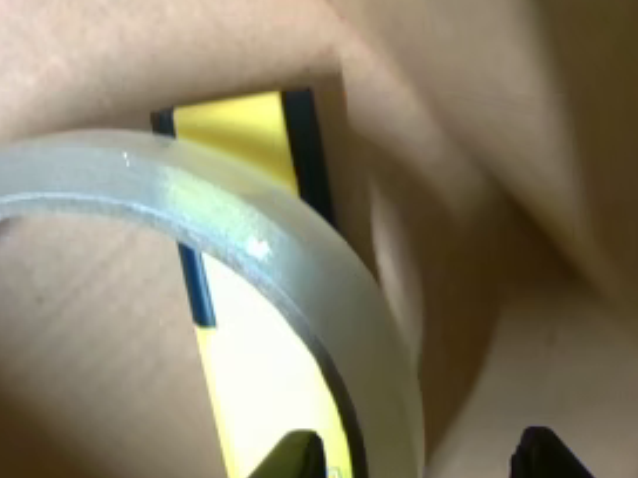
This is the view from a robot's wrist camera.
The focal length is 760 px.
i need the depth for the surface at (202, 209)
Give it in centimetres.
8.7 centimetres.
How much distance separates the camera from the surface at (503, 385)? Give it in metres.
0.131 metres.
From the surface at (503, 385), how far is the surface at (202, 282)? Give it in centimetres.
5.7 centimetres.
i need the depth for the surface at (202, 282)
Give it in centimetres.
10.7 centimetres.
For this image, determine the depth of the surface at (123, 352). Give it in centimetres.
12.7 centimetres.
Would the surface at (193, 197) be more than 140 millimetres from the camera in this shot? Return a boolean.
False
